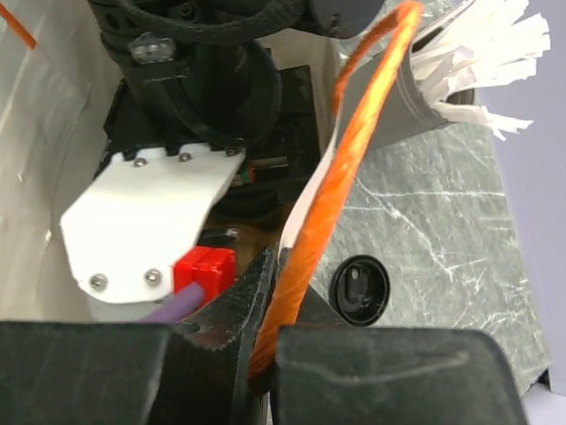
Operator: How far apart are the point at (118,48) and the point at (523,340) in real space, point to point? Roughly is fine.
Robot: 769 millimetres.
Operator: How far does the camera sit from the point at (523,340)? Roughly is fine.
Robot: 673 millimetres.
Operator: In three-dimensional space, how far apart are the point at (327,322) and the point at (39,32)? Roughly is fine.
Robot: 189 millimetres.
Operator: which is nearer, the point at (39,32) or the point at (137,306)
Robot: The point at (137,306).
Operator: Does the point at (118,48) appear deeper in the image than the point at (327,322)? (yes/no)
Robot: Yes.
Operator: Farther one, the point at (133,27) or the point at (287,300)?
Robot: The point at (133,27).
